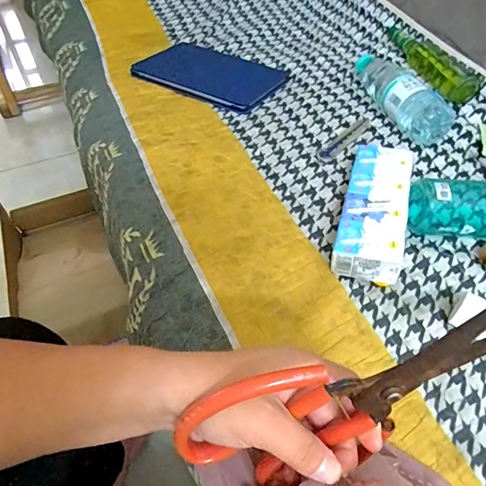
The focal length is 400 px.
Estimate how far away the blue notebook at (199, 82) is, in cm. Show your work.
Endpoints: (130, 69), (287, 80)
Physical span ≈ 28.8 cm
Apparent span = √((287 − 130)² + (80 − 69)²) = 157 px
Distance from the camera = focal length × physical span ÷ apparent span = 400 × 28.8 ÷ 157 = 73.4 cm
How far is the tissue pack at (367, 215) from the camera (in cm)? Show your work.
Endpoints: (391, 148), (361, 280)
Physical span ≈ 16.8 cm
Apparent span = √((391 − 361)² + (280 − 148)²) = 135 px
Distance from the camera = focal length × physical span ÷ apparent span = 400 × 16.8 ÷ 135 = 49.8 cm
